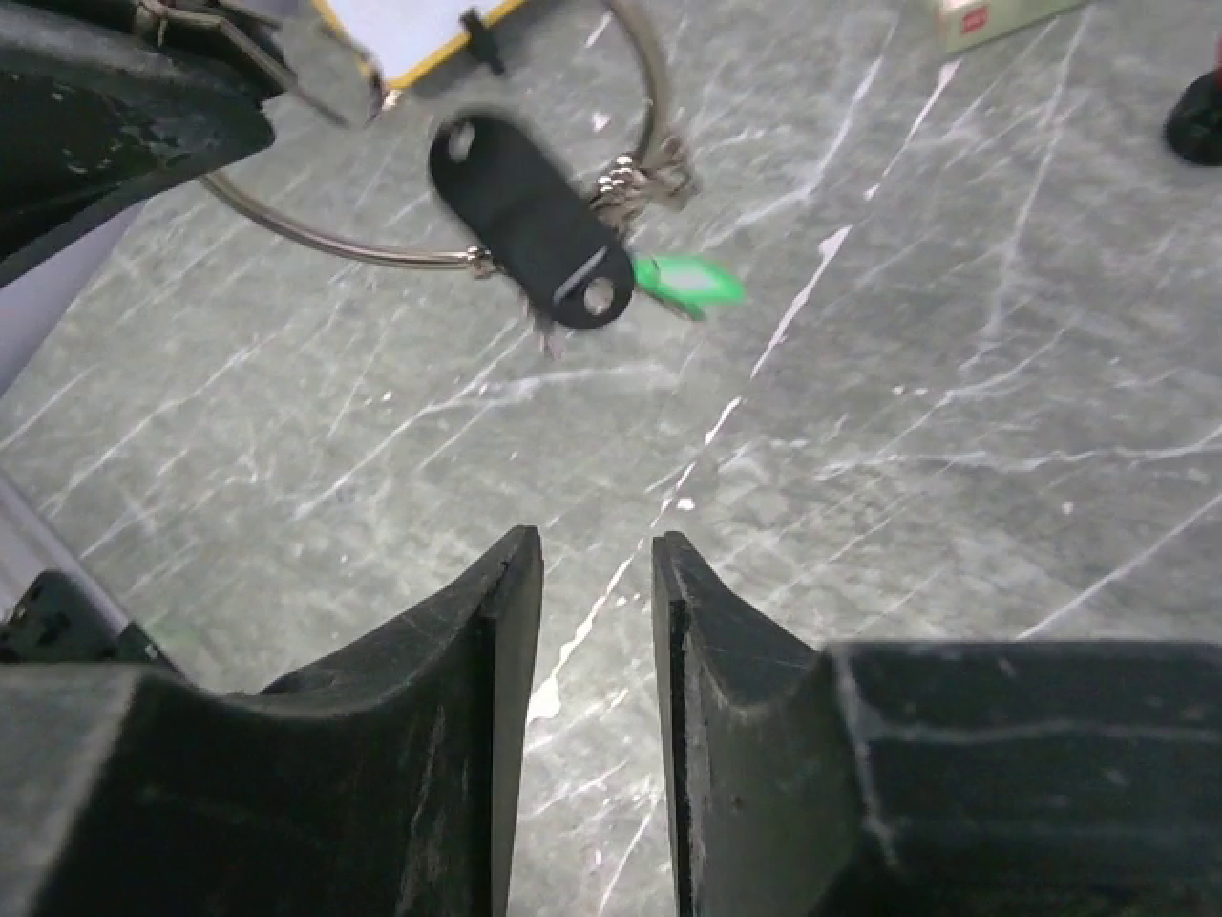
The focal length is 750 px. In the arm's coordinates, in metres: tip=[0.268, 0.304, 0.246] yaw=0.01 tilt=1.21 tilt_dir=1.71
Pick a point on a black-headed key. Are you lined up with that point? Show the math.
Black-headed key: at (526, 222)
Where the gripper would land, going straight down: (774, 627)
Offset right in the image ≈ -0.007 m
Offset up in the image ≈ 0.055 m
Image right, in the arm's axes = (cos(yaw), sin(yaw)) = (cos(0.01), sin(0.01)) = (1.000, 0.010)
Image up, in the arm's axes = (-sin(yaw), cos(yaw)) = (-0.010, 1.000)
Move = offset right × image right + offset up × image up = -0.007 × (1.000, 0.010) + 0.055 × (-0.010, 1.000) = (-0.008, 0.055) m
Goal = tip + move = (0.268, 0.304) + (-0.008, 0.055) = (0.260, 0.359) m
Distance to move = √((-0.008)² + 0.055²) = 0.056 m
Lined up (within 0.02 m)? 0.056 ≥ 0.02, so no
